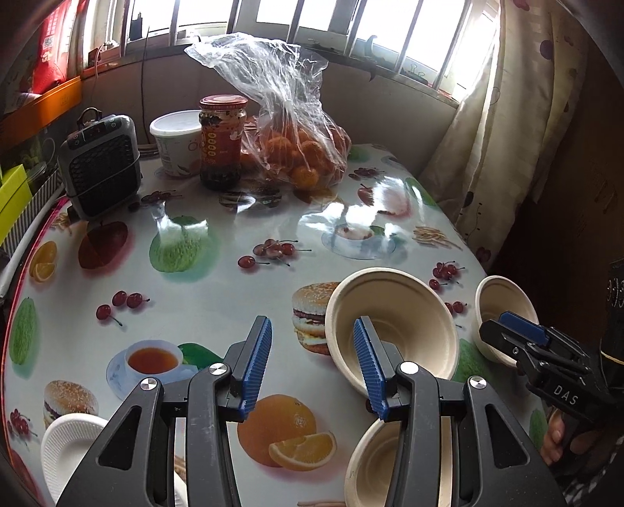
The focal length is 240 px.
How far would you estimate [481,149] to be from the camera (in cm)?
38.8

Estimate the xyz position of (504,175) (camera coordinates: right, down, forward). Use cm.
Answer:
(43.9, -19.5, 38.2)

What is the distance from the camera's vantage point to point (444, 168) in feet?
1.97

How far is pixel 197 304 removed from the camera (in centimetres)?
21.4

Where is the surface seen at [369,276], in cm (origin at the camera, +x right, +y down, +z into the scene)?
(5.6, 1.4, 22.1)

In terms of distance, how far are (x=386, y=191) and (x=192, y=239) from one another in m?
0.34

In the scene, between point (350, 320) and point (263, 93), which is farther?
point (263, 93)

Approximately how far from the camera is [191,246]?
255 millimetres

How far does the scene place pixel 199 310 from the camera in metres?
0.21

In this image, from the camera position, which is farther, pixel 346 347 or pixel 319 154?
pixel 319 154

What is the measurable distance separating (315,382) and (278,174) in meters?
0.28

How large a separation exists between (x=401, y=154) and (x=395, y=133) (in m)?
0.08

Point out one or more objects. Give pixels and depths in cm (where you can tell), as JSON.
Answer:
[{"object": "white tub", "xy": [178, 140], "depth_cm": 27.8}, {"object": "glossy table", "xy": [218, 281], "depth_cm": 23.6}, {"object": "red-lidded jar", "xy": [222, 140], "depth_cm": 27.2}, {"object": "small heater", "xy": [99, 166]}]

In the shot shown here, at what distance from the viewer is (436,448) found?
0.134 ft

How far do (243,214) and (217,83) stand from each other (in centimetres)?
38.7

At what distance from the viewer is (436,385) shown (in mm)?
65

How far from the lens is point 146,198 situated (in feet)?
0.95

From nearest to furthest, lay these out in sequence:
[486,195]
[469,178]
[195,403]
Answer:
[195,403] < [486,195] < [469,178]
